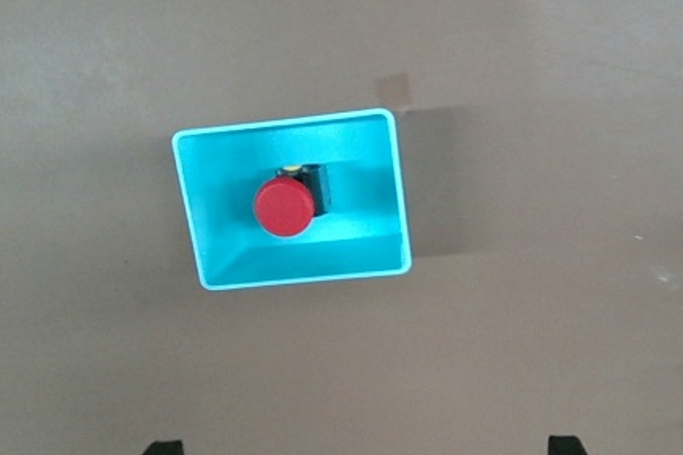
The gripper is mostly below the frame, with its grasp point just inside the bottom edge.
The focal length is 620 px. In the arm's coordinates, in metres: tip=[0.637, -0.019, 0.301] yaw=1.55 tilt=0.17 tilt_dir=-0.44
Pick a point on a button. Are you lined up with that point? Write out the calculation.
Button: pixel (286, 206)
Going straight down, the gripper lands at: (423, 202)
Offset right in the picture ≈ -0.083 m
Offset up in the picture ≈ 0.015 m
Picture right, in the arm's axes = (cos(yaw), sin(yaw)) = (cos(1.55), sin(1.55)) = (0.021, 1.000)
Picture up, in the arm's axes = (-sin(yaw), cos(yaw)) = (-1.000, 0.021)
Move = offset right × picture right + offset up × picture up = -0.083 × (0.021, 1.000) + 0.015 × (-1.000, 0.021) = (-0.017, -0.083) m
Goal = tip + move = (0.637, -0.019) + (-0.017, -0.083) = (0.620, -0.102) m
Length of the move = √((-0.017)² + (-0.083)²) = 0.085 m
Lined up (within 0.02 m)? 0.085 ≥ 0.02, so no
